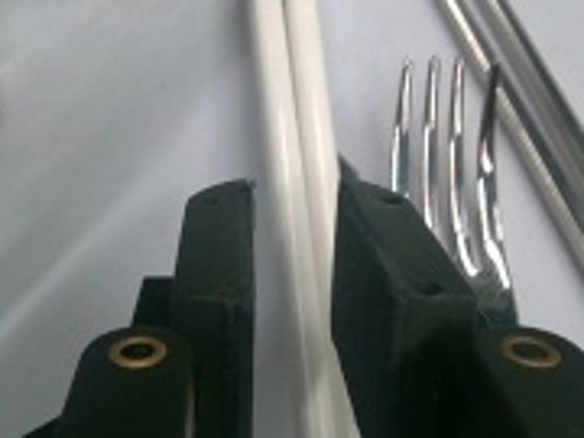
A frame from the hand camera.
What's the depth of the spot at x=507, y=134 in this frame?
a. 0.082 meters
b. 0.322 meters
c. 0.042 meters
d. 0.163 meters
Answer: d.
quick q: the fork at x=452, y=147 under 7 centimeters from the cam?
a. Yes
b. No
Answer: b.
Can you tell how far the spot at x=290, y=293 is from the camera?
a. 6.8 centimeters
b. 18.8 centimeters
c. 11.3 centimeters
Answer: c.
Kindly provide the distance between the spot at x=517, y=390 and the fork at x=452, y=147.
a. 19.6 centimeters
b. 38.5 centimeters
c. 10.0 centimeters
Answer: c.
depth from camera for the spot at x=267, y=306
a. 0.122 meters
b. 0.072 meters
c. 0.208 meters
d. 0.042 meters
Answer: a.
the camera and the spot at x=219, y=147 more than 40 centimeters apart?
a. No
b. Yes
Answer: a.
